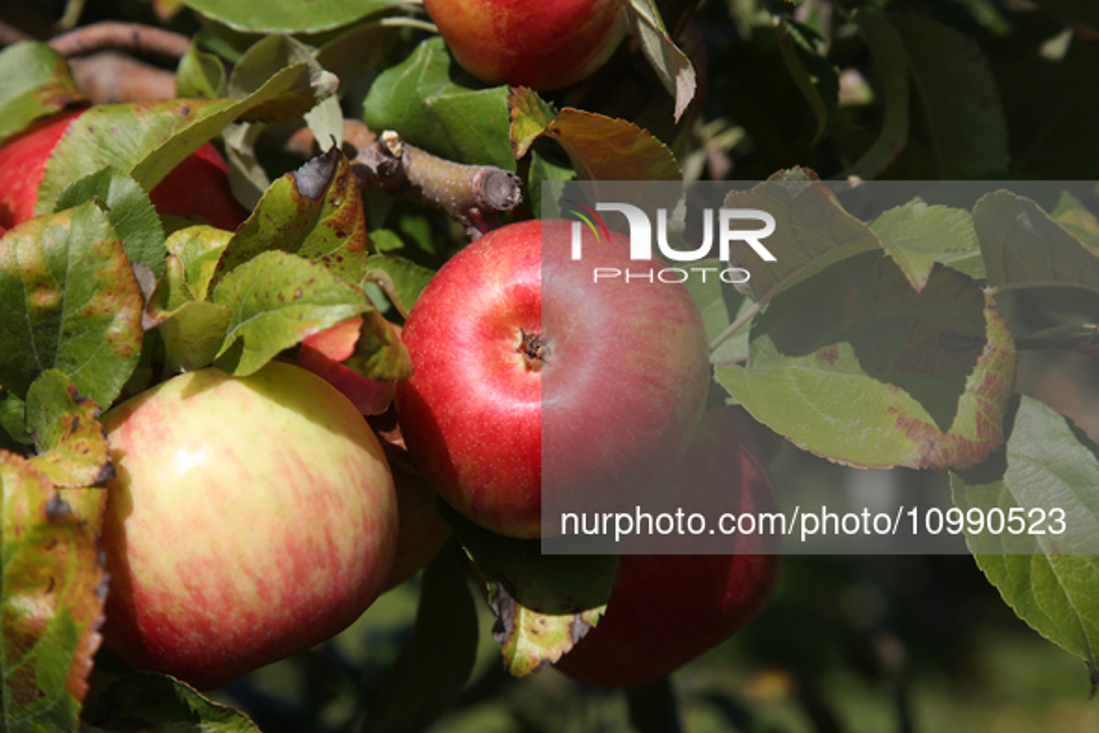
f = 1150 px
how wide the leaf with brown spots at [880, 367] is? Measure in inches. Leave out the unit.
2.0

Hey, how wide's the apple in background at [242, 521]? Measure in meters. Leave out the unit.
0.073

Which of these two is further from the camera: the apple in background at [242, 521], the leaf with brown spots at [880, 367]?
leaf with brown spots

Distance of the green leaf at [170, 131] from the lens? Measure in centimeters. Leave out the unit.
31.3

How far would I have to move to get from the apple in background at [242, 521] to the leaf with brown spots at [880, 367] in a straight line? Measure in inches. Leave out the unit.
6.2

